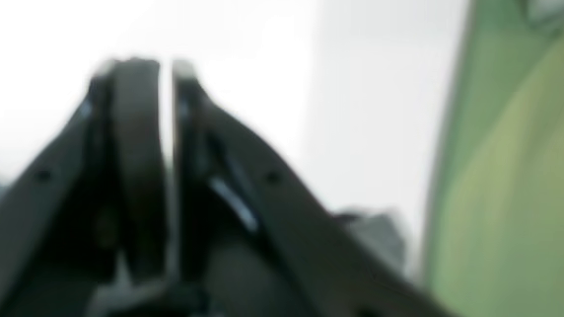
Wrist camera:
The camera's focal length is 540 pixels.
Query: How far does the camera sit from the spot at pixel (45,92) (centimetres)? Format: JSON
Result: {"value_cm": 32.4}
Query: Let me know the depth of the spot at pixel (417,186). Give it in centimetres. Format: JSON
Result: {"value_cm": 40.1}
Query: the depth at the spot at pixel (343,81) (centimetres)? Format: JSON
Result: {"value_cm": 40.1}
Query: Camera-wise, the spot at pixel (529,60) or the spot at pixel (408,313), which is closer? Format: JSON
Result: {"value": "spot at pixel (408,313)"}
